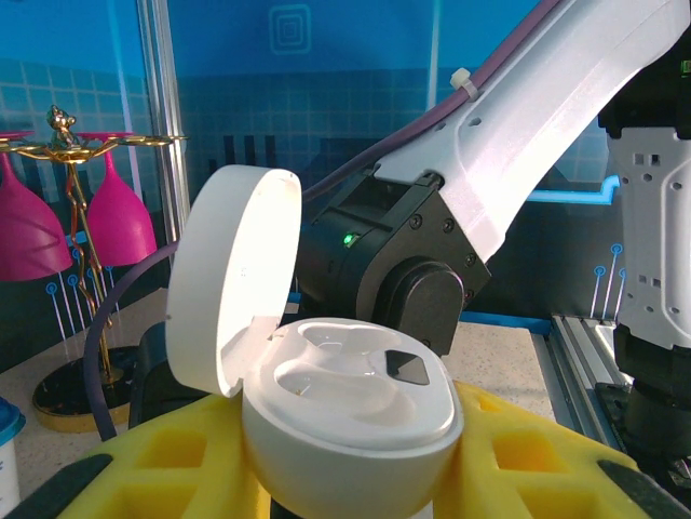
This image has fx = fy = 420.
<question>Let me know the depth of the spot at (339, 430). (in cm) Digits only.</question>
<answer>6.2</answer>
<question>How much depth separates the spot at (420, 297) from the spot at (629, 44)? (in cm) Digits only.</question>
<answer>5.0</answer>
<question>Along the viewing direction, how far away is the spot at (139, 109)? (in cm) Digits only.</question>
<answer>76.4</answer>
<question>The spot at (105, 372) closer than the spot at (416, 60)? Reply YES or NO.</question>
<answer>YES</answer>
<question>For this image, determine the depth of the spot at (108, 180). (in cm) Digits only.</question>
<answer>53.8</answer>
